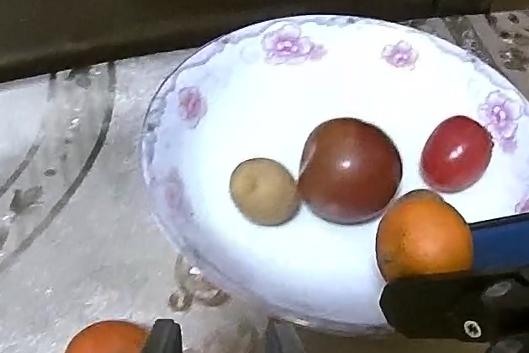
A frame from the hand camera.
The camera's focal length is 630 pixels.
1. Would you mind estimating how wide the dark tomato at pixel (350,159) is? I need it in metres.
0.041
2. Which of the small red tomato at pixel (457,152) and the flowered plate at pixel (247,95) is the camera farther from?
flowered plate
